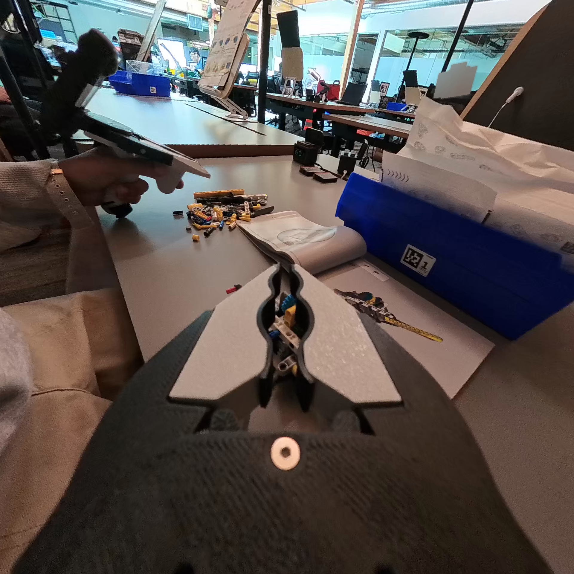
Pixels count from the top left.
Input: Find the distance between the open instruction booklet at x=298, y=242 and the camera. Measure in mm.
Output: 331 mm
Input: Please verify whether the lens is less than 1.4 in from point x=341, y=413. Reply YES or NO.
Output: NO
